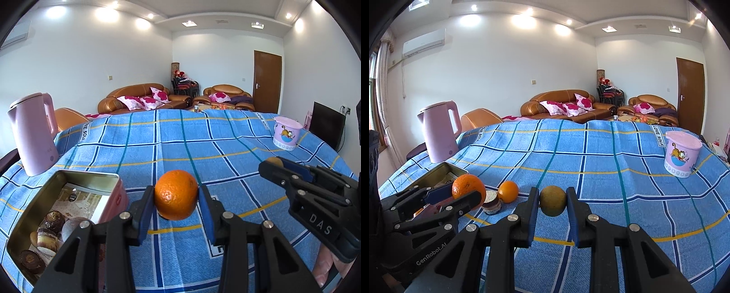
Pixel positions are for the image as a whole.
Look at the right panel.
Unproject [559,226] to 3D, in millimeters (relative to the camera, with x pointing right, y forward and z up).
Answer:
(12, 174, -98)

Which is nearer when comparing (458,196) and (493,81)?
(458,196)

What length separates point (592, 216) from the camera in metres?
0.078

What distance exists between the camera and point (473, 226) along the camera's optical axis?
64mm

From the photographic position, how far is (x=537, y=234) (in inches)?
6.45

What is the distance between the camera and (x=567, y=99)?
2.842m

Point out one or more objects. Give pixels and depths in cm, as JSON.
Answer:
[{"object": "small cake", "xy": [491, 202], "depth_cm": 19.1}, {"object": "smaller yellow-green fruit", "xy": [552, 200], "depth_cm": 10.6}]

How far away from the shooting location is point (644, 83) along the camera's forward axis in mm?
2830

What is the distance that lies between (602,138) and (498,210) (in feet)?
1.010

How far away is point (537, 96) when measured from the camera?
102.02 inches

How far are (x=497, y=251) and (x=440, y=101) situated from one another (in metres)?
2.478

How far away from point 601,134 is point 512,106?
2422mm

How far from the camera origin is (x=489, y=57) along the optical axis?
1.831m

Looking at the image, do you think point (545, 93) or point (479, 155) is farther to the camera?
point (545, 93)

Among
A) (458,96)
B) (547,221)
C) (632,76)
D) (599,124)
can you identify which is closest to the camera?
(547,221)

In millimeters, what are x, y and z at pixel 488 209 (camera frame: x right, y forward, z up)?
(-99, 191, -86)

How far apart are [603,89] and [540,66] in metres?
1.946

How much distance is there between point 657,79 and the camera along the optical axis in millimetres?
2501
